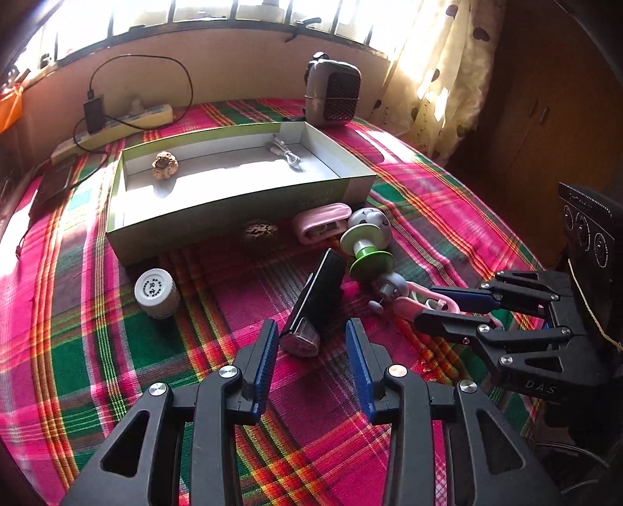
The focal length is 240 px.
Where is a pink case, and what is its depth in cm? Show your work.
Location: (321, 222)
Opposite edges: (294, 233), (351, 213)
Apparent span = √((351 − 294)² + (233 − 213)²) = 60 px
Physical span ≈ 4.9 cm
Distance = focal length × physical span / apparent span = 240 × 4.9 / 60 = 19.6 cm
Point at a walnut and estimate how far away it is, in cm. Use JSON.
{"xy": [164, 164], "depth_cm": 19.3}
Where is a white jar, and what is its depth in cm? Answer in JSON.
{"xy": [155, 290], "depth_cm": 11.9}
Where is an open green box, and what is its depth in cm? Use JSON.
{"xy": [233, 212], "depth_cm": 16.7}
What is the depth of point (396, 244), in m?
0.22
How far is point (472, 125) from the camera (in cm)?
63.5
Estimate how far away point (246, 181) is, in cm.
23.0
